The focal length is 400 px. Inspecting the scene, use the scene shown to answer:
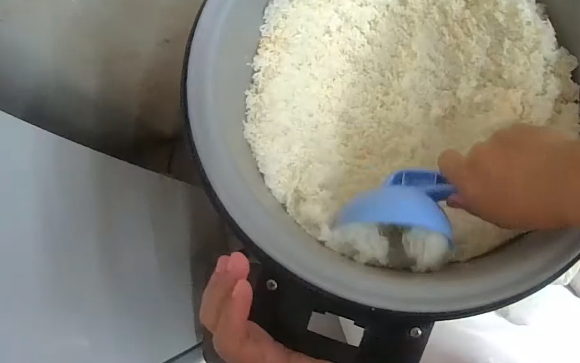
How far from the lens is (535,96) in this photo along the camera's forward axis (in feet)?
0.969

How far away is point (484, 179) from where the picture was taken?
9.49 inches

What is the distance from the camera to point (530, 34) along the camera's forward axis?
289mm

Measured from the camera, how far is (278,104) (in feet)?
1.202

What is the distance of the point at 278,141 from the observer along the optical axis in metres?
0.352

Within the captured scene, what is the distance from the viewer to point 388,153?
1.374 ft

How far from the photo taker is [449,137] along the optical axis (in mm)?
395

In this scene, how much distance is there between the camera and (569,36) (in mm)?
285
